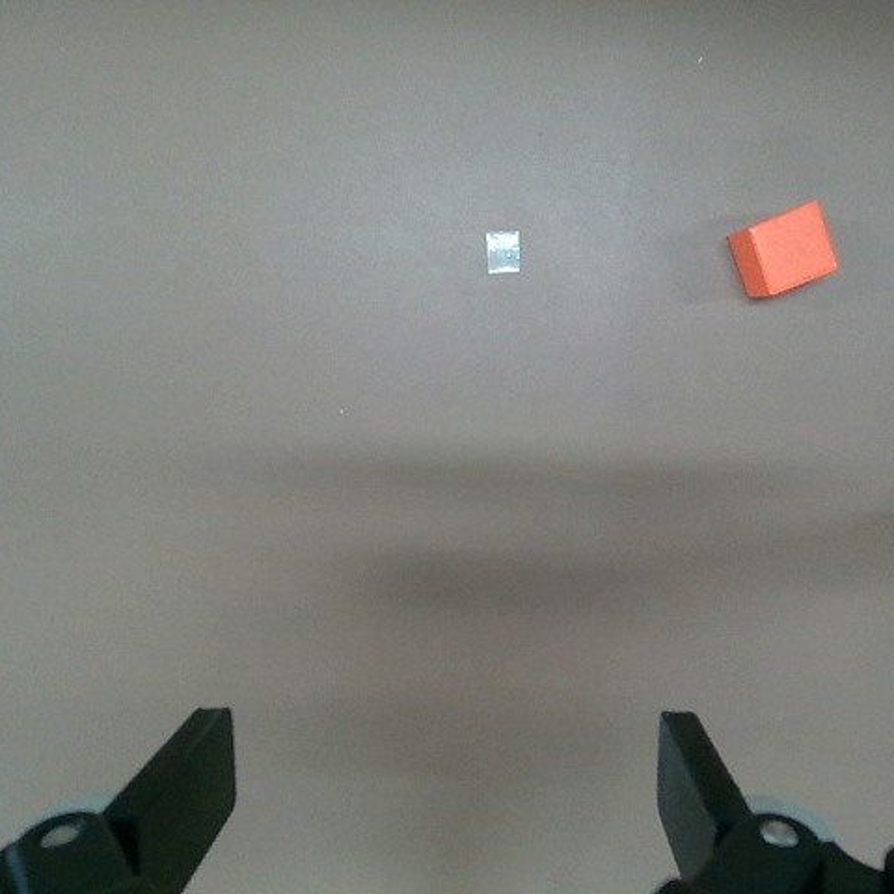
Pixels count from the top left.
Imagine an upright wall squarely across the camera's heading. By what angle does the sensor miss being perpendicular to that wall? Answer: ~11 degrees.
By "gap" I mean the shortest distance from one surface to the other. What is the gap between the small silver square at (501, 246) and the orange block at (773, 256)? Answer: ~14.9 cm.
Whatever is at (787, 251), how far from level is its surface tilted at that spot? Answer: ~2 degrees.
